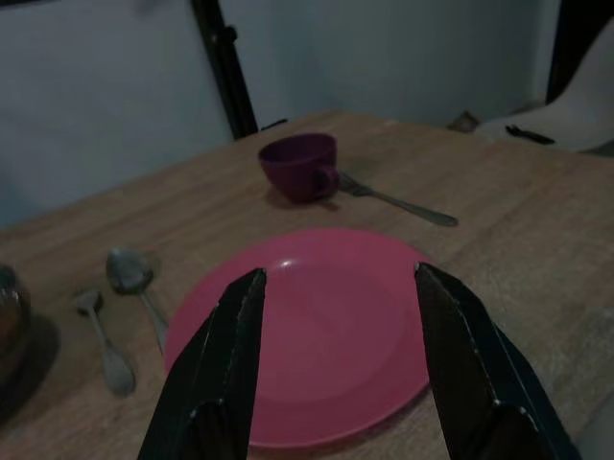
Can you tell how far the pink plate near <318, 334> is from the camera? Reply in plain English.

Measured from the camera, the pink plate near <318, 334> is 29 centimetres away.

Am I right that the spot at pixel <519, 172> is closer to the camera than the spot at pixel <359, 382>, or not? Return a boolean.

False

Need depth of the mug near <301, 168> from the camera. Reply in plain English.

Along the camera's viewing axis, the mug near <301, 168> is 43 centimetres out.

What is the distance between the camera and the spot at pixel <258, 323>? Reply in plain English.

From where the picture was taken, the spot at pixel <258, 323> is about 10 centimetres away.

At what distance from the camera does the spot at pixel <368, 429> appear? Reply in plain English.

Judging by eye, the spot at pixel <368, 429> is 21 centimetres from the camera.

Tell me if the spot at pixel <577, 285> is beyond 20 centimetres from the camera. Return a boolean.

True

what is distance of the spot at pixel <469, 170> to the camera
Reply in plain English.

The z-distance from the camera to the spot at pixel <469, 170> is 47 centimetres.

